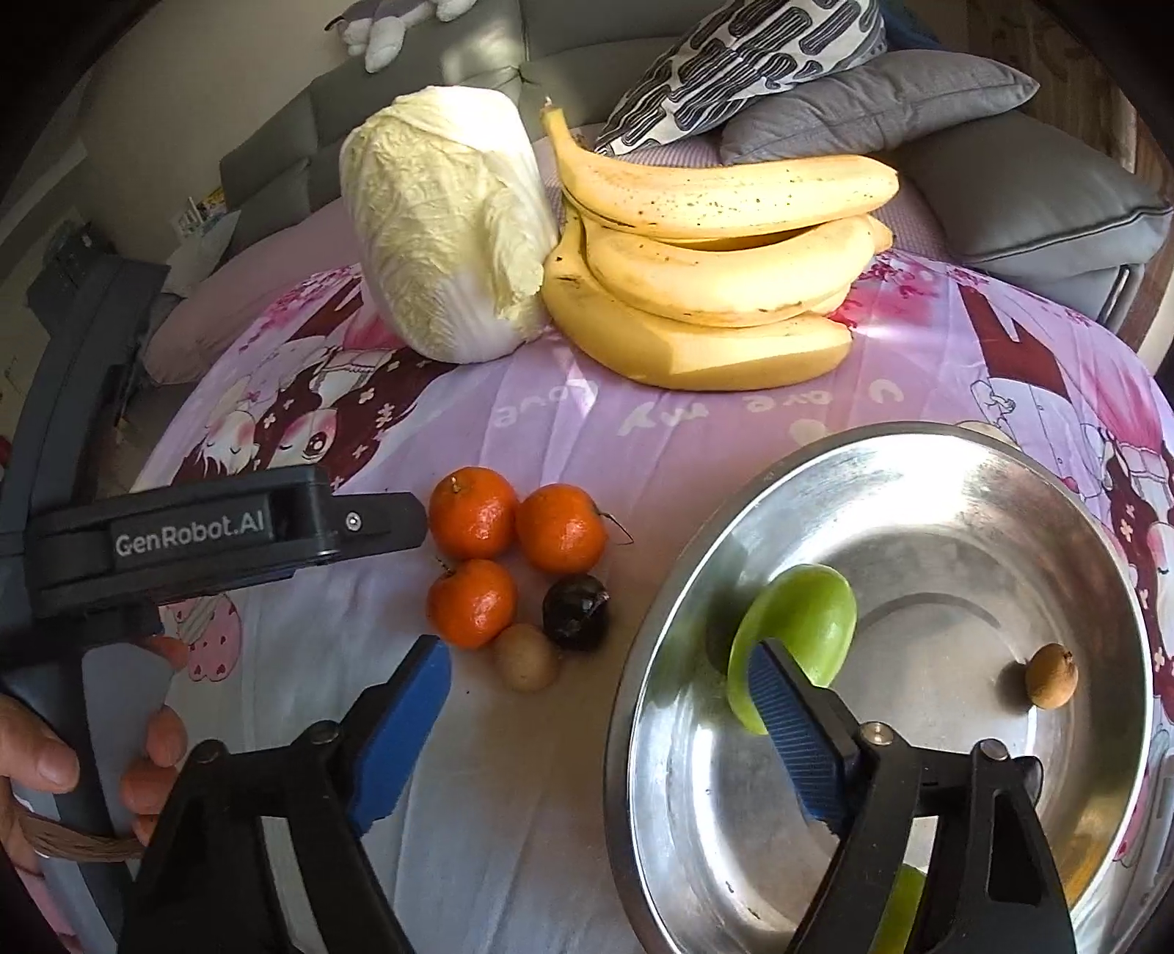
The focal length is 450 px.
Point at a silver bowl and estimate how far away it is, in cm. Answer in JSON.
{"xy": [968, 555], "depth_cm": 14.3}
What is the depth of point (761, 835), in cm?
11.7
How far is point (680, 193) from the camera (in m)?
0.16
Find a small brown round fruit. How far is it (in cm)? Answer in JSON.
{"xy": [523, 654], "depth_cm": 15.2}
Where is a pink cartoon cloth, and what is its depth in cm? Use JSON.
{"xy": [495, 833], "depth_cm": 13.2}
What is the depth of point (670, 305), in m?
0.19
